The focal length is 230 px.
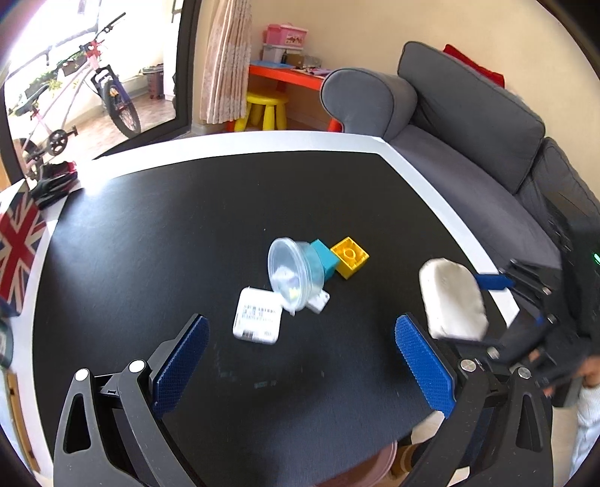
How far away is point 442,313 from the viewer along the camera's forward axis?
14.5 centimetres

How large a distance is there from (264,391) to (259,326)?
0.186ft

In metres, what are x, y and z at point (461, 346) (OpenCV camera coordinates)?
(0.111, 0.064, 0.124)

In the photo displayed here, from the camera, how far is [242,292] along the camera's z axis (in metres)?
0.204

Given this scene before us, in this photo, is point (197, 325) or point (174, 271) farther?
point (174, 271)

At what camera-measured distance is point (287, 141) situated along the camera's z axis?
416mm

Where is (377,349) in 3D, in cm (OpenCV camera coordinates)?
(7.3, 9.3, 20.4)

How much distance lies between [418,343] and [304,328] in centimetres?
13.2

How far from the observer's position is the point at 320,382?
176 mm

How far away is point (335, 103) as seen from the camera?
0.562 meters

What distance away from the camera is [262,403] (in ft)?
0.514

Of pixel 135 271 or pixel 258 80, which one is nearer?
pixel 135 271

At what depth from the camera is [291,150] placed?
1.292 ft

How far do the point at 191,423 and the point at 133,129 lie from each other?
5.428 feet

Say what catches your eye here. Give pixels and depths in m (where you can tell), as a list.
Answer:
- white box [257, 318]: 0.192 m
- clear plastic cup [296, 274]
- teal block [324, 259]
- grey sofa [469, 131]: 0.720 m
- yellow block [351, 257]: 0.244 m

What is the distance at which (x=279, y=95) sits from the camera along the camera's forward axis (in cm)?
115.5

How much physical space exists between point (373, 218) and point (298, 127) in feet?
4.653

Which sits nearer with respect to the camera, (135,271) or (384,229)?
(135,271)
